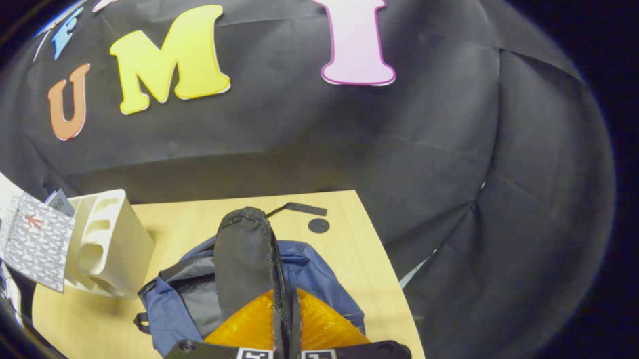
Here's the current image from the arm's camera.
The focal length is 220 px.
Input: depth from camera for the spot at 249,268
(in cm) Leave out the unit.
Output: 15.3
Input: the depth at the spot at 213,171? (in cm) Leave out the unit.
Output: 58.5
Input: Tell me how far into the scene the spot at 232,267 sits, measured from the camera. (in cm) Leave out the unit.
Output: 16.1
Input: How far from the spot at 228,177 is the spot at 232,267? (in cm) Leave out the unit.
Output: 49.3
